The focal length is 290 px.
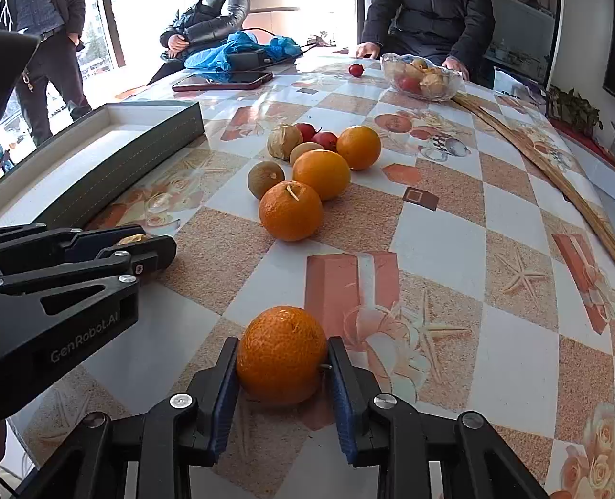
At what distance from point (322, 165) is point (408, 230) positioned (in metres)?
0.067

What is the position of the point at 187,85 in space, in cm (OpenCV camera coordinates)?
(-18.8, -27.2, 39.7)

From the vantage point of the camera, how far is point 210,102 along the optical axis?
1.130ft

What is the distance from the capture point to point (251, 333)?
4.11 inches

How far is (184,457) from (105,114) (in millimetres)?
445

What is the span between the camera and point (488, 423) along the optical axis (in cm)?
6.2

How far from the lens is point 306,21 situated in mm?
1159

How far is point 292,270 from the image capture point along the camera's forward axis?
15.8cm

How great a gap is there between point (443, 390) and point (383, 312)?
4.9cm

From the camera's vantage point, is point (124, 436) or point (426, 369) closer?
point (124, 436)

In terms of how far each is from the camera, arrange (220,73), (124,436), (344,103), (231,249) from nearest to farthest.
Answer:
(124,436), (231,249), (344,103), (220,73)

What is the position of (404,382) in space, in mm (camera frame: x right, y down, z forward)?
(44, 58, 116)

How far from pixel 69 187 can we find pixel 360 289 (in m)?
0.209

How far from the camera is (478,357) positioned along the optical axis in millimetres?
122

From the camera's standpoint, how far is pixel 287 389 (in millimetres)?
96

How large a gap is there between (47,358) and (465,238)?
219 millimetres

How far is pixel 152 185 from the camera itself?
0.700 ft

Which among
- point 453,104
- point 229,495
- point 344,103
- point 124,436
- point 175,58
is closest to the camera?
point 124,436

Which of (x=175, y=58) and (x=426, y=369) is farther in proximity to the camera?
(x=175, y=58)

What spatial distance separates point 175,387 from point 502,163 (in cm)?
33.3

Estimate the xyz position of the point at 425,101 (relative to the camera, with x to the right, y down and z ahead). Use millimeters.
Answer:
(167, -208, 354)

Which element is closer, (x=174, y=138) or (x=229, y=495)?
(x=229, y=495)

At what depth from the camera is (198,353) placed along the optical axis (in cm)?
12.4
